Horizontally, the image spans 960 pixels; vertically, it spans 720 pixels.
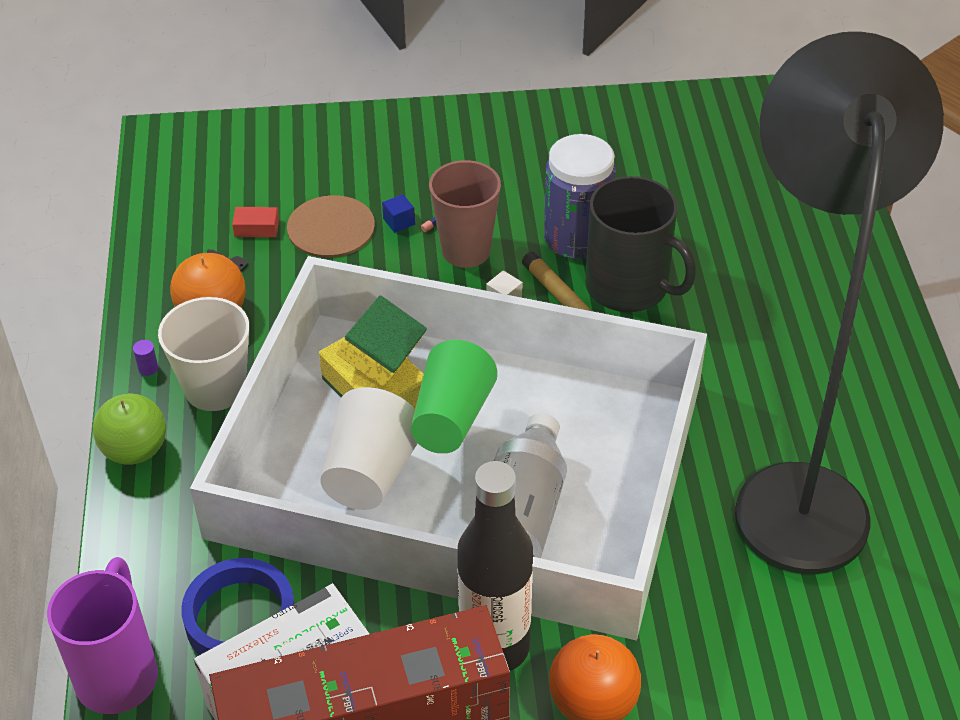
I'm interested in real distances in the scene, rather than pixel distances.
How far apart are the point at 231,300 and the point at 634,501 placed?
0.449 metres

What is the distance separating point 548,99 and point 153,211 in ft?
1.566

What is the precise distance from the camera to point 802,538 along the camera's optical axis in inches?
54.27

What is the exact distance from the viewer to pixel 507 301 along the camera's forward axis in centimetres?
149.8

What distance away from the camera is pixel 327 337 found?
1567 mm

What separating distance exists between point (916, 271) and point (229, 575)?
1617 mm

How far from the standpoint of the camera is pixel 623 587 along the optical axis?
1278 mm

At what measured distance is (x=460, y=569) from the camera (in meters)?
1.226

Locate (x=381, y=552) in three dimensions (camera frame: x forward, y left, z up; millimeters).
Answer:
(1339, 85, -166)

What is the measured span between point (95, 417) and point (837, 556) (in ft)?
2.246

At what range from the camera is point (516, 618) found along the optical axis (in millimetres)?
1255

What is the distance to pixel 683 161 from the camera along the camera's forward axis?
174.9cm

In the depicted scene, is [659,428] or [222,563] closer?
[222,563]

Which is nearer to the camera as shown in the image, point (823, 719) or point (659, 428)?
point (823, 719)

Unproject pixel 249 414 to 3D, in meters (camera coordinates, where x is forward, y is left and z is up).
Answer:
(1.435, 0.213, -0.050)

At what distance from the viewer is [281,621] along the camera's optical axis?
1.257m

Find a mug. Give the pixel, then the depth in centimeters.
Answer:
(112, 659), 123.0 centimeters

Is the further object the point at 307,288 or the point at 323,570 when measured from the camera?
the point at 307,288

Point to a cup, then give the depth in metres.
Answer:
[465,223], 1.579 metres
